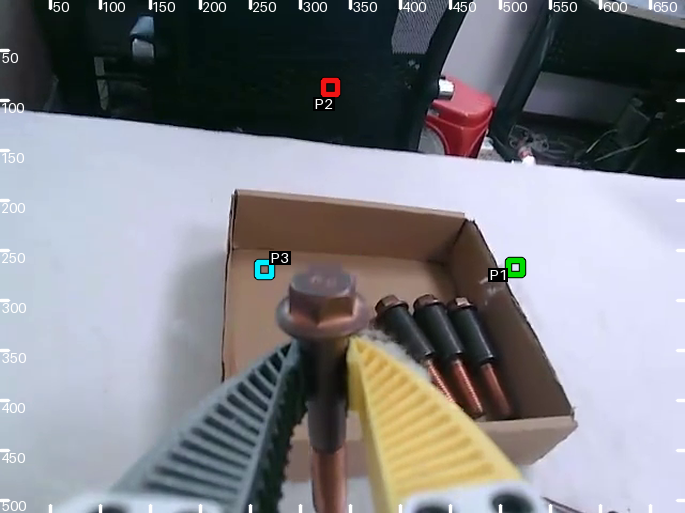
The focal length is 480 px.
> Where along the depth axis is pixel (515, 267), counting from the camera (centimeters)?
Looks like 37.0 centimeters.
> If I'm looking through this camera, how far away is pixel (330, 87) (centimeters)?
Roughly 74.0 centimeters from the viewpoint.
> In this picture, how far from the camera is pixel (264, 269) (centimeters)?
29.9 centimeters from the camera.
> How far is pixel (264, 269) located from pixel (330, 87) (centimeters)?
Best guess: 51.6 centimeters.
